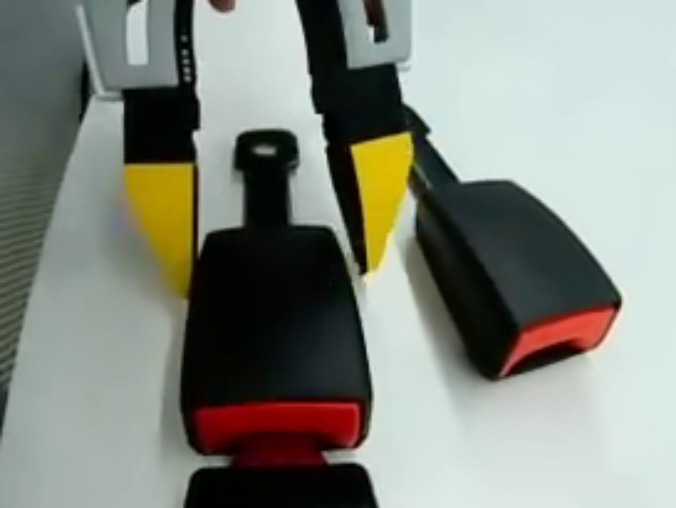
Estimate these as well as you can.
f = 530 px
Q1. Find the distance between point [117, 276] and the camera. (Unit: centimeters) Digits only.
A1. 19

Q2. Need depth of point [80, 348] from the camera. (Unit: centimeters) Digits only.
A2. 17

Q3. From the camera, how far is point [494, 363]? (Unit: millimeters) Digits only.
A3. 165

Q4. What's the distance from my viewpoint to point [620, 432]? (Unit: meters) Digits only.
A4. 0.16

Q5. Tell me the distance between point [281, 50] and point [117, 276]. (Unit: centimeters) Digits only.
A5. 20

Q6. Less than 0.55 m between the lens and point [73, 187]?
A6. Yes

